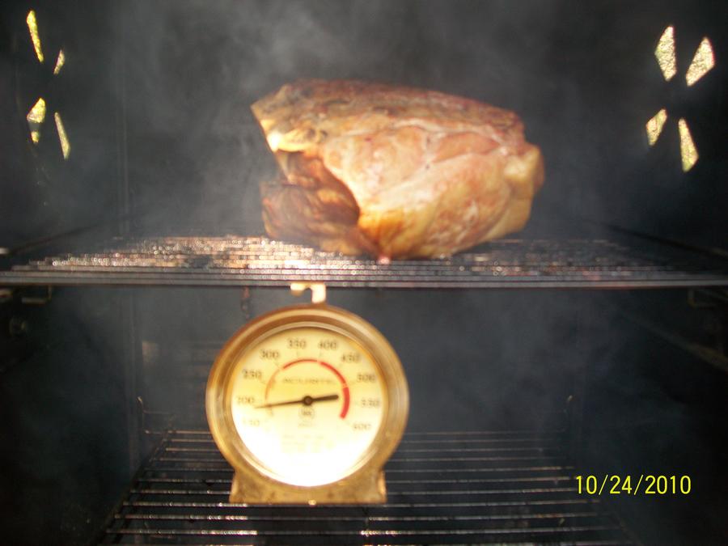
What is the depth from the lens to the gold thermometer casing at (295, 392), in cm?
35.3
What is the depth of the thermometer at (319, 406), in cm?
35.3
